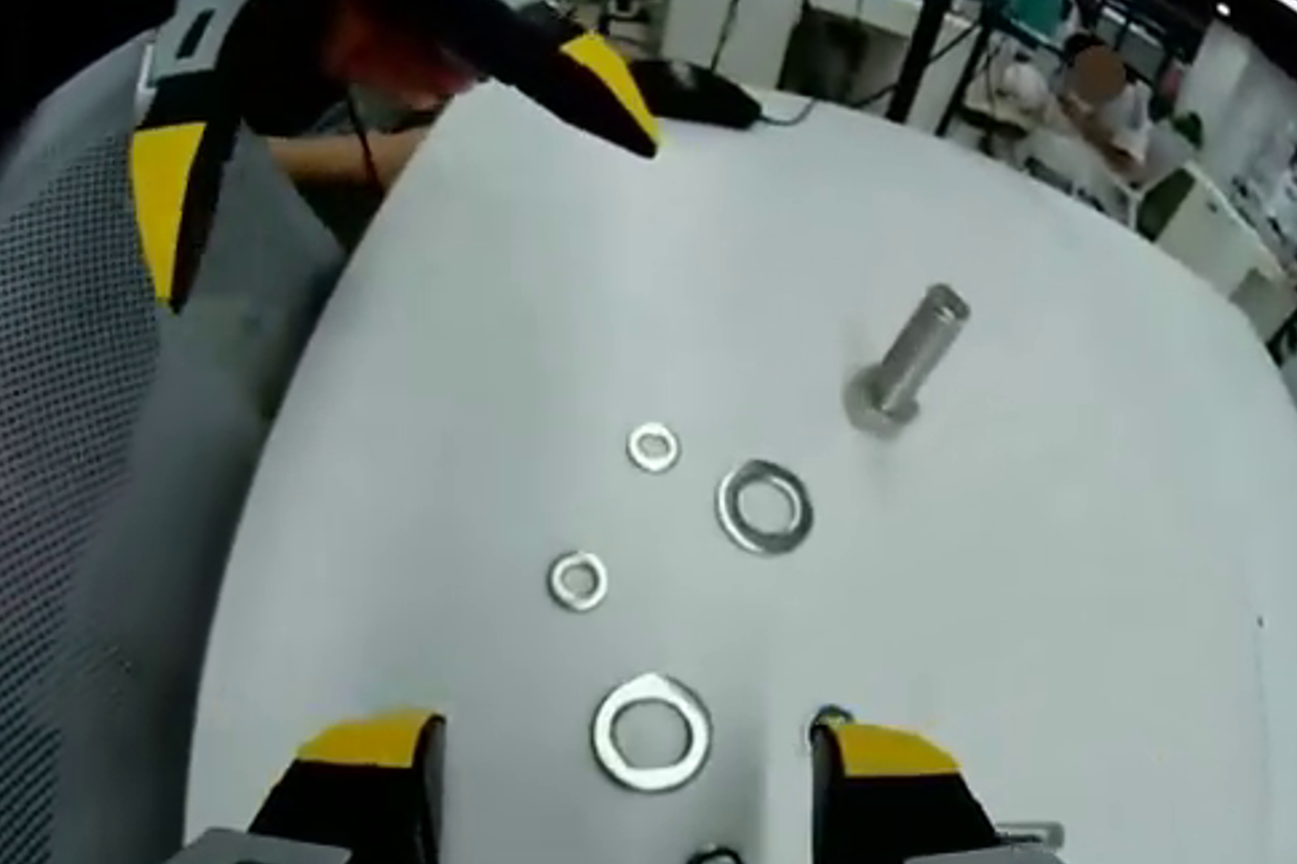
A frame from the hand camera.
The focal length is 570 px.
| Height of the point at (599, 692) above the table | 0.0 centimetres |
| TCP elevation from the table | 3.2 centimetres |
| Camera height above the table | 17.1 centimetres |
